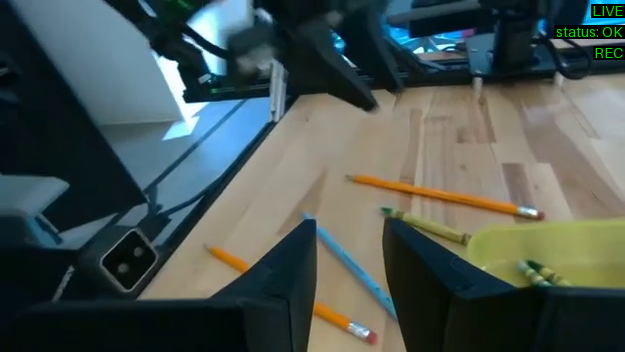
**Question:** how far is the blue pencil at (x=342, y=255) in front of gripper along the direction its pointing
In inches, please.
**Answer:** roughly 5.4 inches

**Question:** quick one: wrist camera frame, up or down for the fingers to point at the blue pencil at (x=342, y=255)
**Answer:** down

